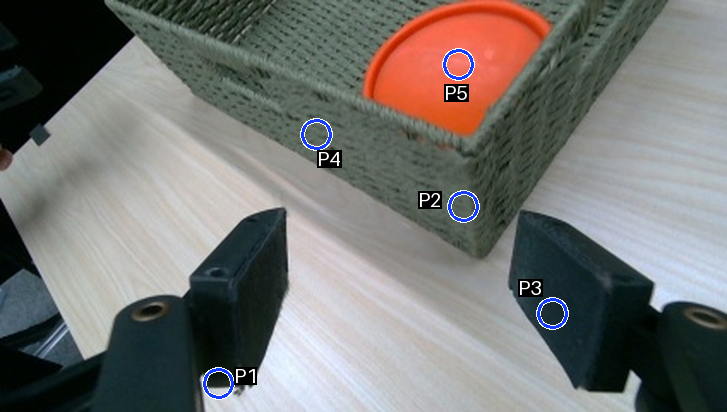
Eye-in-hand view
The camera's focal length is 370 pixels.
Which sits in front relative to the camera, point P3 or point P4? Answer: point P3
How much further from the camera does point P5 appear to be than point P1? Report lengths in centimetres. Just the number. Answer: 21.9
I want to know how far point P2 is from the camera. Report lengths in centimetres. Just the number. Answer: 18.3
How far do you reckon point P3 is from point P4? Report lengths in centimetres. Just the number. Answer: 19.5
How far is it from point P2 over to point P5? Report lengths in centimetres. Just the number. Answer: 15.7
